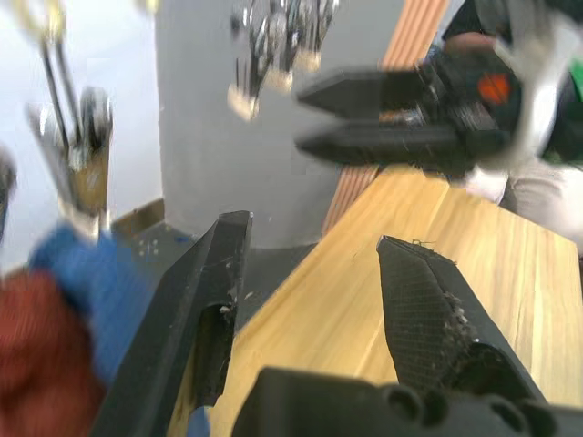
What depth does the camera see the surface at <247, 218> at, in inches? roughly 3.5 in
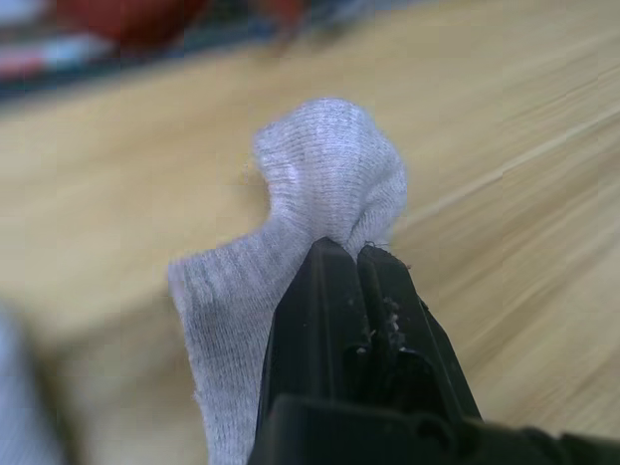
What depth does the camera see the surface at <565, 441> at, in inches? roughly 2.0 in
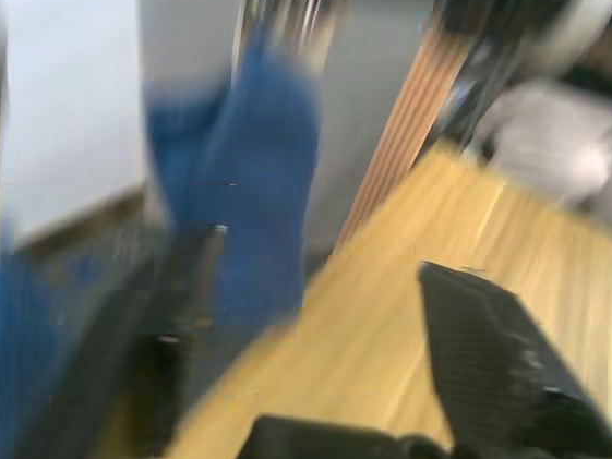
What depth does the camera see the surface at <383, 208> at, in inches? roughly 18.5 in
